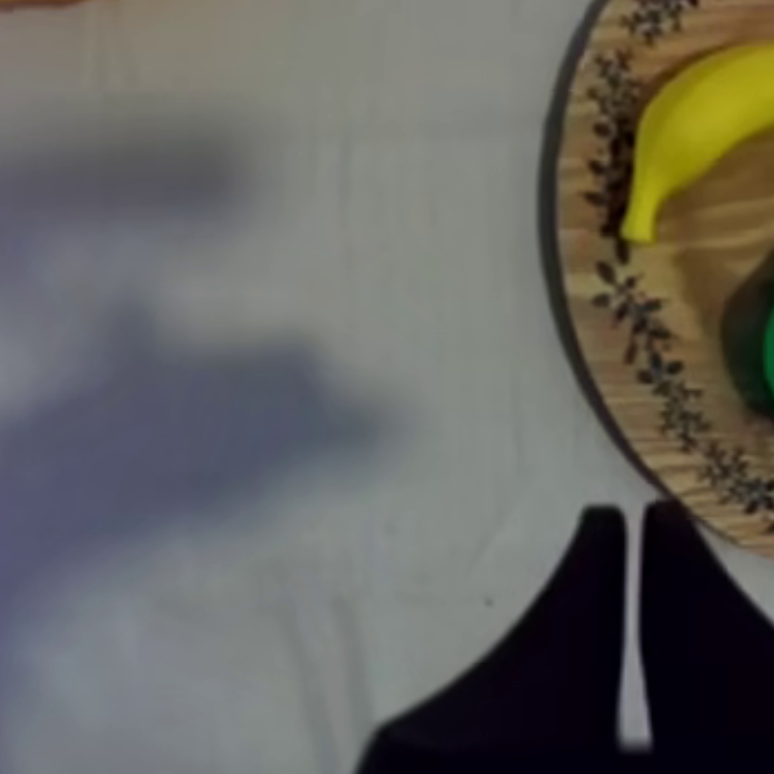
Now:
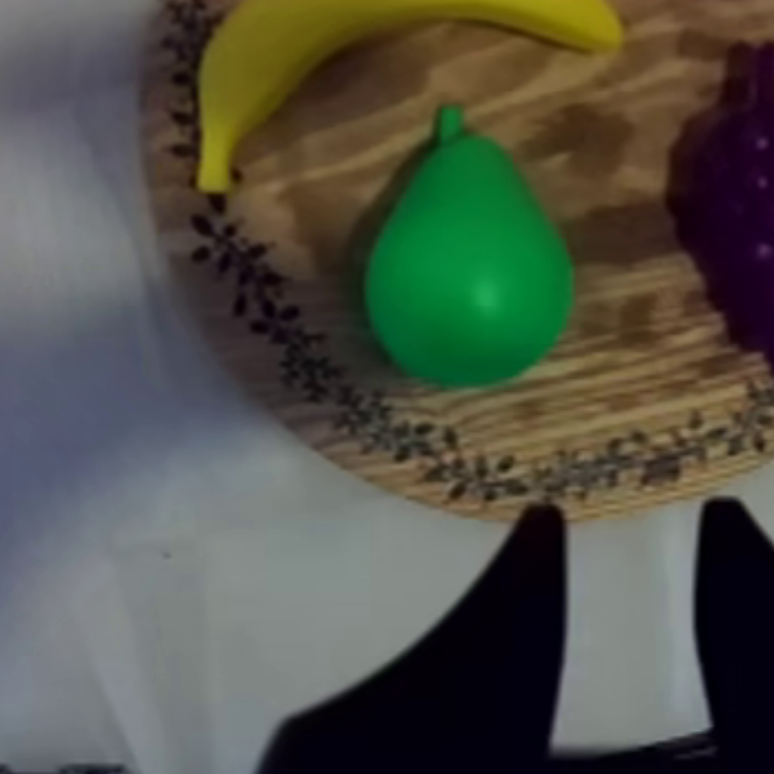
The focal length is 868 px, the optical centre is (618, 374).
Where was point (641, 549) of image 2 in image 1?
out of view
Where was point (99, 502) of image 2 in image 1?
[430, 539]
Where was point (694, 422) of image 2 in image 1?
out of view
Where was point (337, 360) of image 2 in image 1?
[709, 415]
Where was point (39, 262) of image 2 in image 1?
[412, 281]
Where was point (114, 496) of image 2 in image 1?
[450, 533]
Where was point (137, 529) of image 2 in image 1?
[468, 570]
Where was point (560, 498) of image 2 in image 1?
out of view
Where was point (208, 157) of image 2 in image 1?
[639, 208]
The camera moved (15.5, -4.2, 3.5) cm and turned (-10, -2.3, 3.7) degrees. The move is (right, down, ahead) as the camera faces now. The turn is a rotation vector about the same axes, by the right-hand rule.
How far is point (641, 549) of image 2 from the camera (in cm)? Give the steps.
In image 1: out of view, so can't triangulate
Estimated depth ≈ 37.0 cm
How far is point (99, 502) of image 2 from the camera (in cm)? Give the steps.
In image 1: (430, 539)
Lens distortion: too large to triangulate
Estimated depth ≈ 30.7 cm
